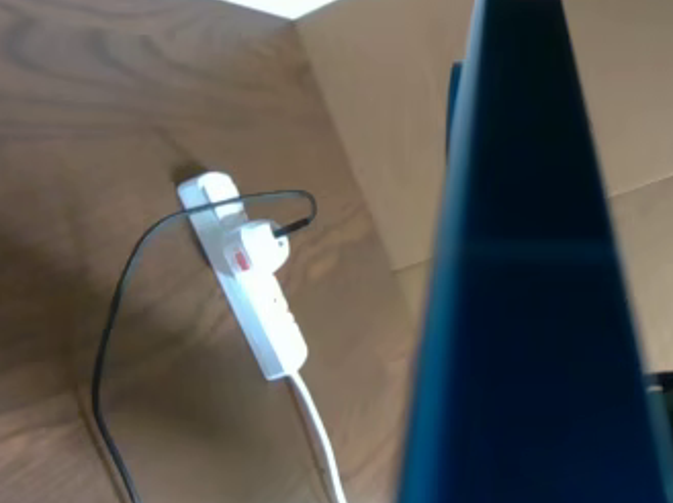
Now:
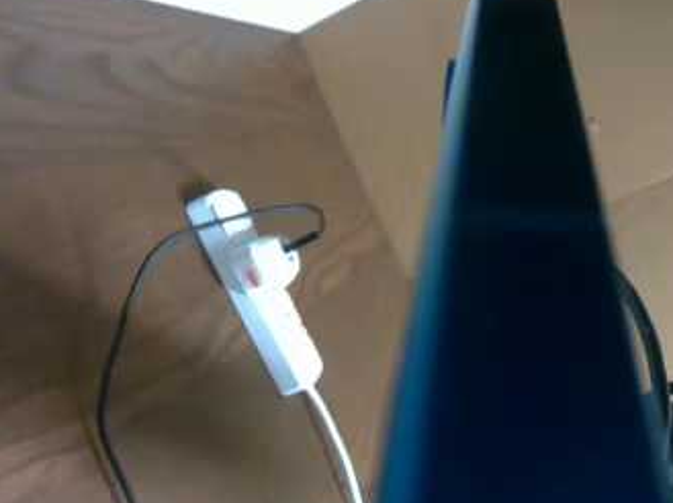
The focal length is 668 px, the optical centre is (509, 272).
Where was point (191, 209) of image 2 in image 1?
[182, 190]
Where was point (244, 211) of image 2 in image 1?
[236, 195]
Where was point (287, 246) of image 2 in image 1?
[277, 231]
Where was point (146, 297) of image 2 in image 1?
[138, 275]
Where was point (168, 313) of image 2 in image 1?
[156, 293]
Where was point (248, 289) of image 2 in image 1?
[237, 272]
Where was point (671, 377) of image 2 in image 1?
[652, 378]
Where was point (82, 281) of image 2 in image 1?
[72, 256]
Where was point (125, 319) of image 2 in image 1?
[119, 297]
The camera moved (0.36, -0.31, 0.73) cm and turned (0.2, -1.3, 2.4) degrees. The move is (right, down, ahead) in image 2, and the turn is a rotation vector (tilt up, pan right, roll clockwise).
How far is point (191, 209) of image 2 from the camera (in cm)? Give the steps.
Same point in image 1: (182, 190)
Lens distortion: small
Without the rotation = (182, 190) rotated by (-0.2, 1.3, -2.4) degrees = (198, 207)
Parallax in x = 198 - 191 = 7 px, too small to triangulate
Depth by eye ≈ 61.0 cm
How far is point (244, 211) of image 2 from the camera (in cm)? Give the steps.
Same point in image 1: (236, 195)
Lens distortion: small
Without the rotation = (236, 195) rotated by (-0.2, 1.3, -2.4) degrees = (251, 209)
Parallax in x = 251 - 244 = 7 px, too small to triangulate
Depth by eye ≈ 64.6 cm
